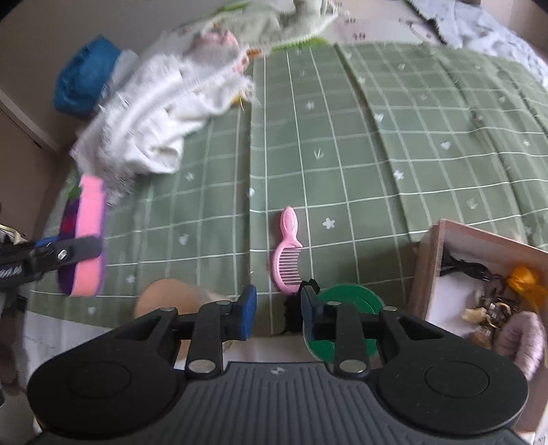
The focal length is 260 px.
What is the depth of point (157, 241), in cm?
32.9
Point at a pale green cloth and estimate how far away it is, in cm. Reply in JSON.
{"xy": [274, 24], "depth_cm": 46.6}
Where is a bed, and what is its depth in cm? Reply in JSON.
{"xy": [342, 164], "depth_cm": 31.1}
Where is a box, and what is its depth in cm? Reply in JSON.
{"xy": [427, 266], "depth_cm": 20.5}
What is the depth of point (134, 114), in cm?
33.4
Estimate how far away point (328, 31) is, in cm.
45.9
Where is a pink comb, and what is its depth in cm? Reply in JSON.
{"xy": [289, 255], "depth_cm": 28.2}
